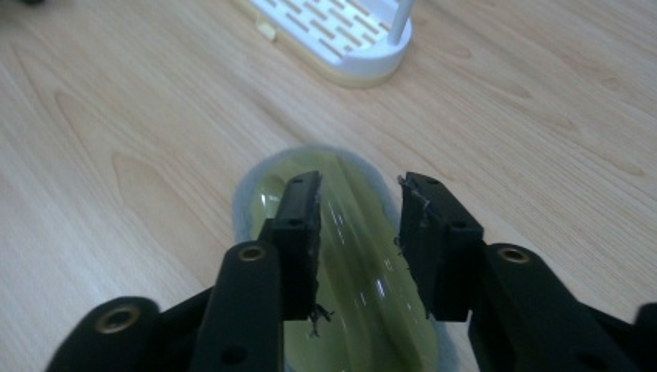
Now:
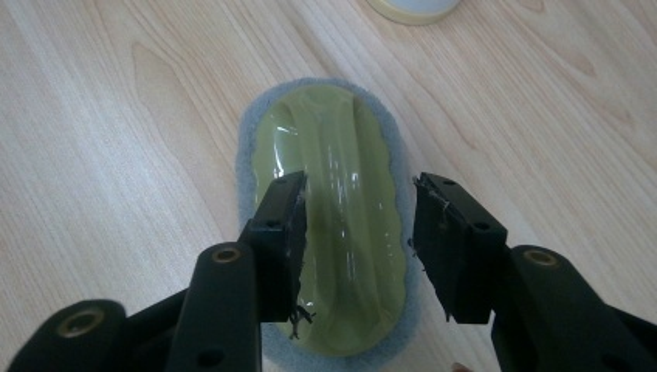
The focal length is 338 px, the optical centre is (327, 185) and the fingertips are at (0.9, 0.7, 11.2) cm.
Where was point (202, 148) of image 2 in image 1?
[196, 238]
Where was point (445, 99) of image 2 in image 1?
[414, 143]
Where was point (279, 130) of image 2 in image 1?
[272, 201]
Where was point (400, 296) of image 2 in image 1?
[432, 338]
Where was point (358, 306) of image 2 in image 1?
[399, 355]
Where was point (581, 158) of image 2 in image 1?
[548, 167]
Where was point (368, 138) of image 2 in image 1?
[359, 190]
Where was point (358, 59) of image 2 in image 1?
[327, 125]
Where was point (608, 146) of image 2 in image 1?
[565, 151]
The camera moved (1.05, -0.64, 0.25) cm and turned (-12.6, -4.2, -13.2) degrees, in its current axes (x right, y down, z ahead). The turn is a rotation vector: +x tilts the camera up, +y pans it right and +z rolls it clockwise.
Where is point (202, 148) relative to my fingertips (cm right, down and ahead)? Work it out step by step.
In image 1: (196, 238)
Lens distortion: small
Without the rotation = (196, 238) rotated by (12.6, 4.2, 13.2) degrees = (224, 136)
Disparity in x = 224 − 202 = 22 px
Pixels from centre = 224 − 327 = -103 px
Depth = (focal length × move right − pixels from centre × move ahead) ÷ disparity = (338 × 1.05 − (-103) × 0.25) ÷ 22 = (354.9 − (-25.75)) ÷ 22 = 380.65 ÷ 22 = 17.3 cm
Right of the camera = (x − centre x) × depth ÷ focal length = (202 − 327) × 17.3 ÷ 338 = -6.4 cm
Down from the camera = (y − centre y) × depth ÷ focal length = (148 − 185) × 17.3 ÷ 338 = -1.9 cm
From the fingertips = (right, down, depth) − fingertips = (-6.4, -1.9, 17.3) − (0.9, 0.7, 11.2) = (-7.3, -2.6, 6.1) cm
Between the fingers? no
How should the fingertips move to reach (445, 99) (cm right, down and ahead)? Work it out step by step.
In image 1: (414, 143)
Lens distortion: small
Without the rotation = (414, 143) rotated by (12.6, 4.2, 13.2) degrees = (462, 89)
Disparity in x = 462 − 445 = 17 px
Pixels from centre = 462 − 327 = 135 px
Depth = (focal length × move right − pixels from centre × move ahead) ÷ disparity = (338 × 1.05 − 135 × 0.25) ÷ 17 = (354.9 − 33.75) ÷ 17 = 321.15 ÷ 17 = 18.9 cm
Right of the camera = (x − centre x) × depth ÷ focal length = (445 − 327) × 18.9 ÷ 338 = 6.6 cm
Down from the camera = (y − centre y) × depth ÷ focal length = (99 − 185) × 18.9 ÷ 338 = -4.8 cm
From the fingertips = (right, down, depth) − fingertips = (6.6, -4.8, 18.9) − (0.9, 0.7, 11.2) = (5.7, -5.5, 7.7) cm
Between the fingers? no
